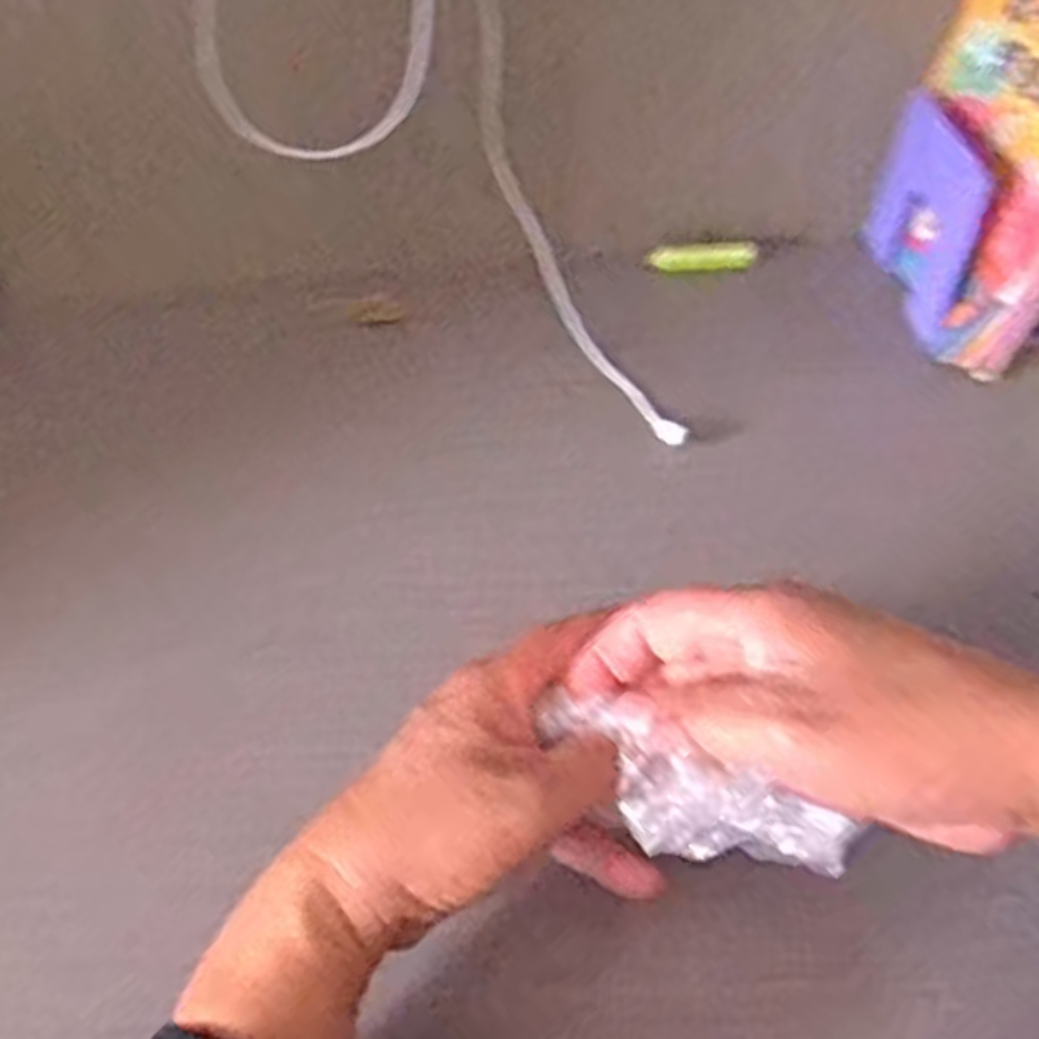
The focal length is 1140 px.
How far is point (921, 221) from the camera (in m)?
0.64
